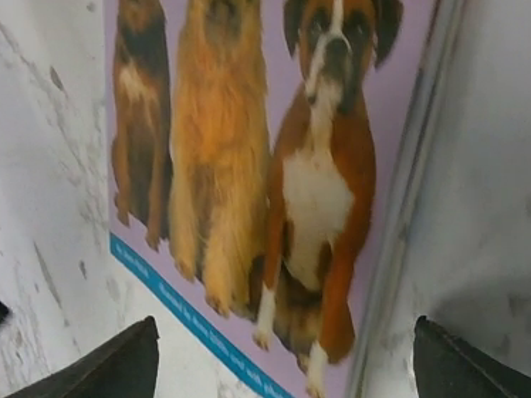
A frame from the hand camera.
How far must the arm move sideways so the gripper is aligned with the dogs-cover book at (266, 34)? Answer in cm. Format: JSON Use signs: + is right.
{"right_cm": -0.5}
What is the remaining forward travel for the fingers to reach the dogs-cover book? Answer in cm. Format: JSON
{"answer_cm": 6.0}
